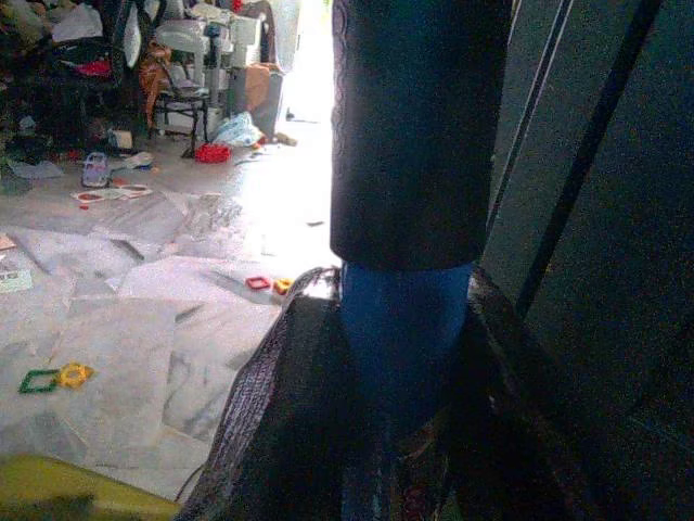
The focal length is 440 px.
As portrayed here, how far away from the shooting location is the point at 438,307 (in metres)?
0.063

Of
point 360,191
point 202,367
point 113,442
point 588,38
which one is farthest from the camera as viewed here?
point 202,367

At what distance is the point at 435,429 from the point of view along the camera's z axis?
0.233 ft

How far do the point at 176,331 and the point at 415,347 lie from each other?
134.3 cm

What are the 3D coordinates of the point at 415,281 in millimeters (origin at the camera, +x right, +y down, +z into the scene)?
(10, 3, 61)

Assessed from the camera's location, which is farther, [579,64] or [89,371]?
[89,371]

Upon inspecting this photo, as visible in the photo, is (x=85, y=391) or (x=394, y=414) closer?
(x=394, y=414)

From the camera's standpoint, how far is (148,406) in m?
1.042

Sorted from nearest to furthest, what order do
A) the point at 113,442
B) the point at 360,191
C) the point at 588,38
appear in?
the point at 360,191
the point at 588,38
the point at 113,442

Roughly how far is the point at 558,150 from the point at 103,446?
3.351 feet

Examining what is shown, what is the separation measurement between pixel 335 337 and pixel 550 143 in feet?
1.104

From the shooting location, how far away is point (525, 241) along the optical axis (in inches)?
15.16

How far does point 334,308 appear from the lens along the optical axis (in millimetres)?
70

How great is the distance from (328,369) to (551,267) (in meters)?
0.388

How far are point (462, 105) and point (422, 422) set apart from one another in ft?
0.157

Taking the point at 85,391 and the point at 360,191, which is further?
the point at 85,391

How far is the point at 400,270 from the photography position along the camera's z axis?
0.061 m

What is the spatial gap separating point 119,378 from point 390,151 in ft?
4.041

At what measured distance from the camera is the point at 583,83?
323 mm

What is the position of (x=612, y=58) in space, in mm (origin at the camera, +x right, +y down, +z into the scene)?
(191, -142, 315)

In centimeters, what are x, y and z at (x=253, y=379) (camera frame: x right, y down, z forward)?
(-1.3, 1.7, 6.2)

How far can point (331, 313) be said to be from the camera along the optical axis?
0.070 metres

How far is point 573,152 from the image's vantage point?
1.142ft
